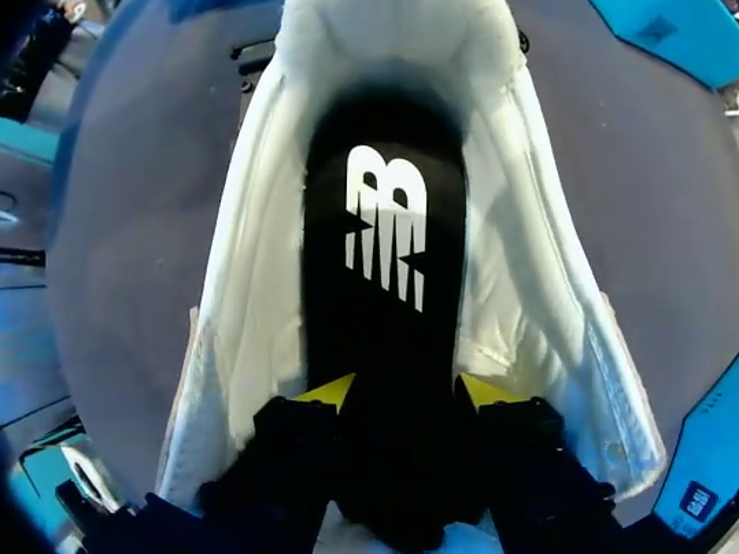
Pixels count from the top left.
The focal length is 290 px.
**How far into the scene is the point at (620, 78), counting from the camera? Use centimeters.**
Approximately 13.0 cm.

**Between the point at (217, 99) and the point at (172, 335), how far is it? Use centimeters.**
Roughly 15.2 cm.

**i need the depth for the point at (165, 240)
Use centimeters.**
Roughly 14.8 cm from the viewpoint.

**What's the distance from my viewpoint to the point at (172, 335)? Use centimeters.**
I'd estimate 15.0 cm.

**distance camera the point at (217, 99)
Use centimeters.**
About 14.5 cm from the camera.

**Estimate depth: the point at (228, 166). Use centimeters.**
The depth is 14.5 cm.

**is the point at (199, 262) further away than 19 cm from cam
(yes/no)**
No.

